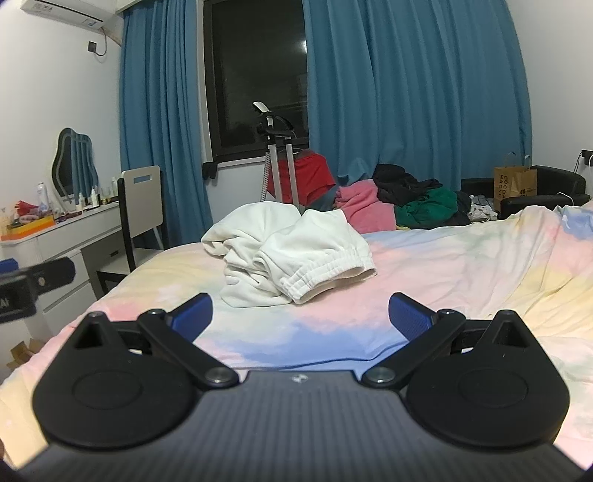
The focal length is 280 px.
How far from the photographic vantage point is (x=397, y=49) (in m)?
1.451

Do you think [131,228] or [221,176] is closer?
[131,228]

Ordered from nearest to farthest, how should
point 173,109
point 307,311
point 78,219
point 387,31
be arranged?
point 307,311 < point 78,219 < point 387,31 < point 173,109

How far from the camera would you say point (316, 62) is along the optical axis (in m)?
1.555

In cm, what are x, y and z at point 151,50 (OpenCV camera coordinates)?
(-123.1, -148.8, 159.7)

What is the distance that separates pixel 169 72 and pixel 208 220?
122.5 cm

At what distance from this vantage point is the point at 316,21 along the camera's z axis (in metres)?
1.454

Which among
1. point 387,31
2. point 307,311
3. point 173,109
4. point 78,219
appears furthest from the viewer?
point 173,109

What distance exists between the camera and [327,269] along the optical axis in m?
0.484

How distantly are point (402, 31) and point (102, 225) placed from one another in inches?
89.33

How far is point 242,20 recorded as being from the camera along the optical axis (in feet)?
5.403

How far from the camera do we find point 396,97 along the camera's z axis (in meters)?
1.588

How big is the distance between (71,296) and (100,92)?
162.0 centimetres

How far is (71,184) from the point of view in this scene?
138.7 centimetres

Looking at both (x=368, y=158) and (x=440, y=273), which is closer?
(x=440, y=273)

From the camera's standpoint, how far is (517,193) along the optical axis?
4.135 ft

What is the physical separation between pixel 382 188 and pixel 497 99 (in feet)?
3.763

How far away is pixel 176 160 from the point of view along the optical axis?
1.855 metres

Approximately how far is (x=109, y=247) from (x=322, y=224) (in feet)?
6.353

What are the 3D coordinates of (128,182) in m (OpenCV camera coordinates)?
(-0.936, -0.282, 1.245)

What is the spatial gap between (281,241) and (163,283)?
0.312 metres

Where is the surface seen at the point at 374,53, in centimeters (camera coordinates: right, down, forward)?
(46.8, -120.2, 149.3)
